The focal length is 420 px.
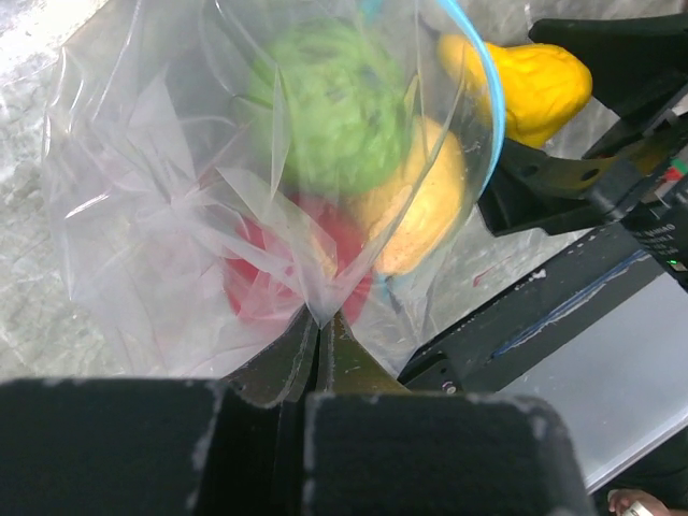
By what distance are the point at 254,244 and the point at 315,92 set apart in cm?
8.5

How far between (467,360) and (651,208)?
264 millimetres

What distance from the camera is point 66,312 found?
249 mm

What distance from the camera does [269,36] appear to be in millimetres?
210

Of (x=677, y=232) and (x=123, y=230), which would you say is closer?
(x=677, y=232)

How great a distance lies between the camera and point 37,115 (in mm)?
199

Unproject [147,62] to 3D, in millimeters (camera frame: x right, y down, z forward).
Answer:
(-97, -98, 207)

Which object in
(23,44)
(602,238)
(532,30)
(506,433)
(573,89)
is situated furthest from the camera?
(602,238)

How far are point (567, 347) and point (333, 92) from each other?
0.398 m

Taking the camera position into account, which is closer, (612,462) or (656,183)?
(656,183)

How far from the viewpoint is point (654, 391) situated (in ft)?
1.972

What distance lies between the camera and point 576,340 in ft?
1.495

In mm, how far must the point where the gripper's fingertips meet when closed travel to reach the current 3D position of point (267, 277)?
97

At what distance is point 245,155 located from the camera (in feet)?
0.712

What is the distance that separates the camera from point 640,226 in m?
0.204

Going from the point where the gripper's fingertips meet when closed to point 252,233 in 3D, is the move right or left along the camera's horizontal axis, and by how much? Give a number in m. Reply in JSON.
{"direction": "left", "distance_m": 0.043}

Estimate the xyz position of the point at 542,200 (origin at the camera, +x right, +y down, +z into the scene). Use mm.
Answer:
(94, -28, 198)

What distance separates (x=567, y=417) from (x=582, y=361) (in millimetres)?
105

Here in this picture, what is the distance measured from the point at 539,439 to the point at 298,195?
19.7cm

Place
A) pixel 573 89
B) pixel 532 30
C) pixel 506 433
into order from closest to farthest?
1. pixel 506 433
2. pixel 573 89
3. pixel 532 30

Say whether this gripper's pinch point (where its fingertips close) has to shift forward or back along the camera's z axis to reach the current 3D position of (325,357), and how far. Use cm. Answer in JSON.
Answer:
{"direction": "back", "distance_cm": 5.5}

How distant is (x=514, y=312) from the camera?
0.398 metres

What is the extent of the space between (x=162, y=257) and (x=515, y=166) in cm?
19.6

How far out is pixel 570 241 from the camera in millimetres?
380

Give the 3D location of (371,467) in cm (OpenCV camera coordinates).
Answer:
(0.2, 1.5, 3.0)

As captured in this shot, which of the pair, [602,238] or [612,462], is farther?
[612,462]

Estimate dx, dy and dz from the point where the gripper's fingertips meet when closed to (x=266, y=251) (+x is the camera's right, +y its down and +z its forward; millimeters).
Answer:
(-36, -23, 81)
